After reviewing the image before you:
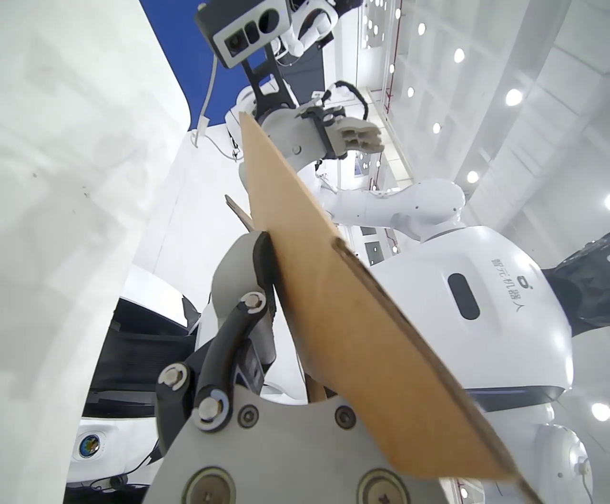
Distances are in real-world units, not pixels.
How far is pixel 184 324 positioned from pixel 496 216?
6202mm

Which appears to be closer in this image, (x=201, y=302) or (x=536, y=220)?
(x=201, y=302)

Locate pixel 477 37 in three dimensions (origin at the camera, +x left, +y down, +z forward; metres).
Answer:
(-3.512, -4.293, 3.932)

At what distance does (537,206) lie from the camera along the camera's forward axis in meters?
3.846

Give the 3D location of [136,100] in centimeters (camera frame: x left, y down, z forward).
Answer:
(25.3, -24.7, 33.8)

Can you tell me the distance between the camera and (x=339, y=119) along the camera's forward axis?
0.607 ft

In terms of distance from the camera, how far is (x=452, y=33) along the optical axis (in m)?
4.442

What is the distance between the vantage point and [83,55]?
24.8 centimetres

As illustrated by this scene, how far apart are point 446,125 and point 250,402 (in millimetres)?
7164

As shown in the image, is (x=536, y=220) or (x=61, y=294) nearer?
(x=61, y=294)

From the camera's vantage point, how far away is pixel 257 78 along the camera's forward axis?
218 millimetres

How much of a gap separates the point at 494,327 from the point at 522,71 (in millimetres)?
5889

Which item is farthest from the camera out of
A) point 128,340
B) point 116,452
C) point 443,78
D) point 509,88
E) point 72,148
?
point 443,78

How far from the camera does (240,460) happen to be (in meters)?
0.050

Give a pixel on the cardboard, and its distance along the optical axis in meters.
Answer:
(334, 310), 0.070 meters

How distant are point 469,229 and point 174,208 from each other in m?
1.618

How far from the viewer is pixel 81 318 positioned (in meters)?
0.229

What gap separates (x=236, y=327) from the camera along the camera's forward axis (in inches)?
3.01
